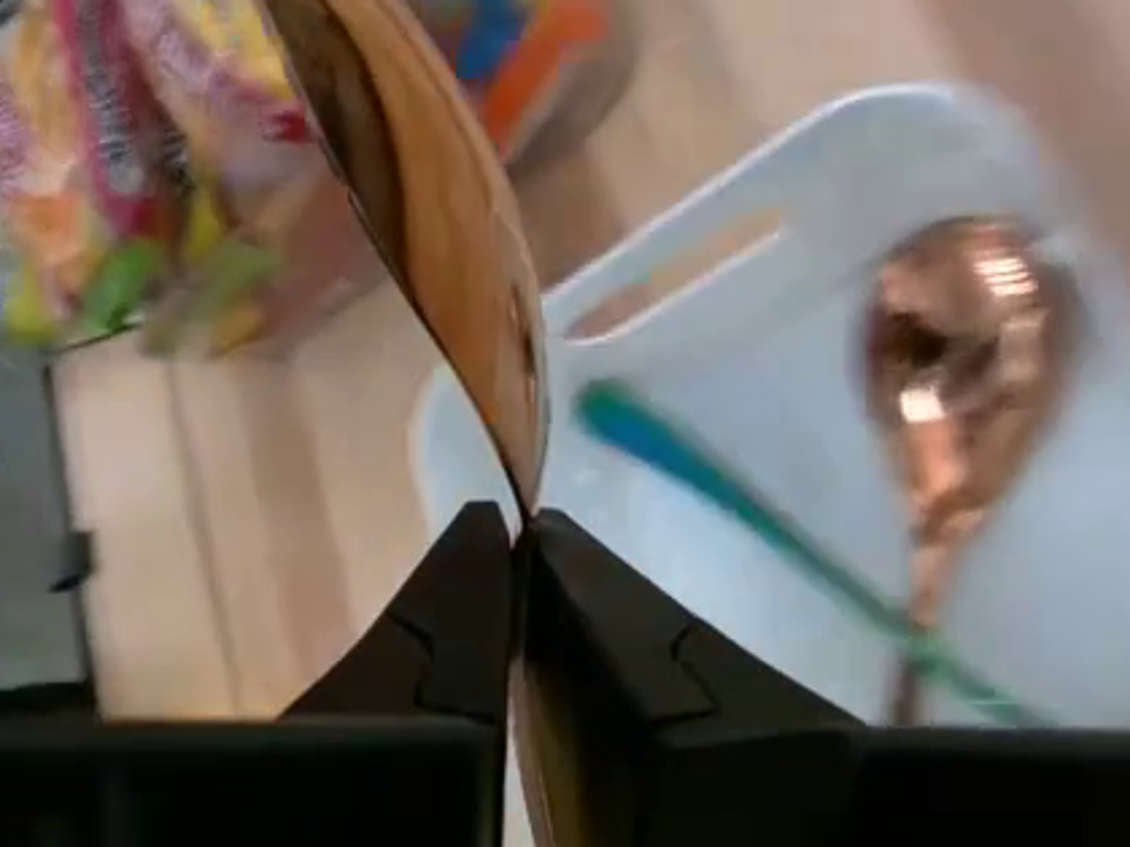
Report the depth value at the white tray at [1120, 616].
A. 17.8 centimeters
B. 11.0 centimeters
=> A. 17.8 centimeters
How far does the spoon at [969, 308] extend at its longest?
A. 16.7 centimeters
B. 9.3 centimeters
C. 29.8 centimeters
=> B. 9.3 centimeters
